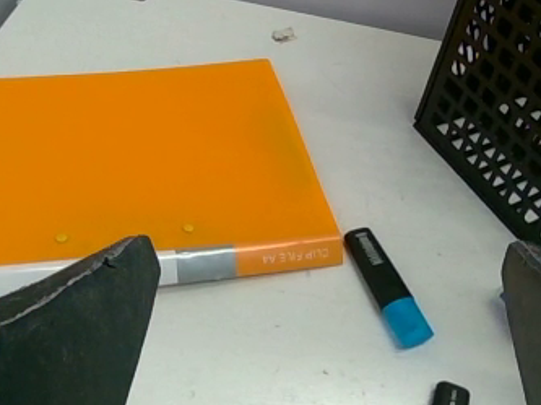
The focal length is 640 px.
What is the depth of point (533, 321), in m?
0.126
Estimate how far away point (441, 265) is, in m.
0.518
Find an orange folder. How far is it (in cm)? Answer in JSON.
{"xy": [13, 174], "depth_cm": 47.5}
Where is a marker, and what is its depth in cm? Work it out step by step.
Location: (389, 290)
Opposite edges: (353, 229), (418, 344)
Size in the image = sqrt((418 - 353)^2 + (344 - 229)^2) = 132 px
Actual size: about 10.5 cm
Depth = focal length * actual size / size in the image = 640 * 10.5 / 132 = 50.9 cm
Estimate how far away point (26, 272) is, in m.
0.417
